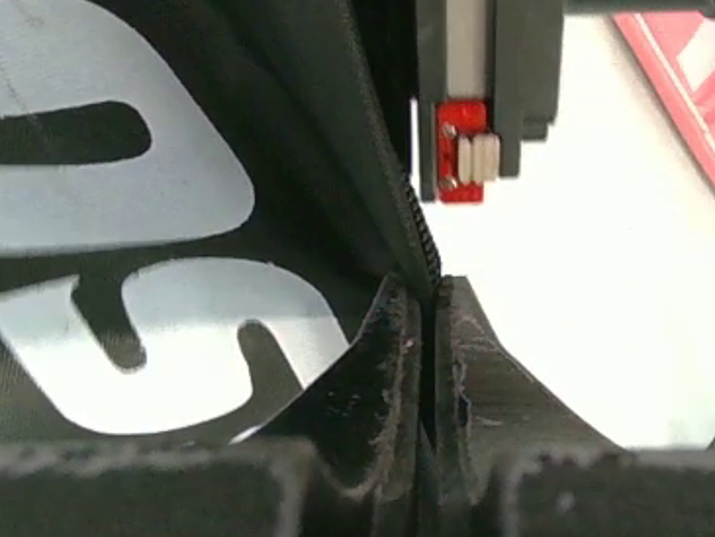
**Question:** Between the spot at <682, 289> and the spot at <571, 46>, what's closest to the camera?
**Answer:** the spot at <571, 46>

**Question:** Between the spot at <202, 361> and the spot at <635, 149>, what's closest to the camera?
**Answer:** the spot at <202, 361>

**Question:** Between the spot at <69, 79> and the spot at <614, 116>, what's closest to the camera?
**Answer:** the spot at <69, 79>

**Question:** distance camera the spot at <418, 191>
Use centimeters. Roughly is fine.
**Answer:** about 15 centimeters

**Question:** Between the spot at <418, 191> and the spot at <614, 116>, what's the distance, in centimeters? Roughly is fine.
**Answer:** about 25 centimeters

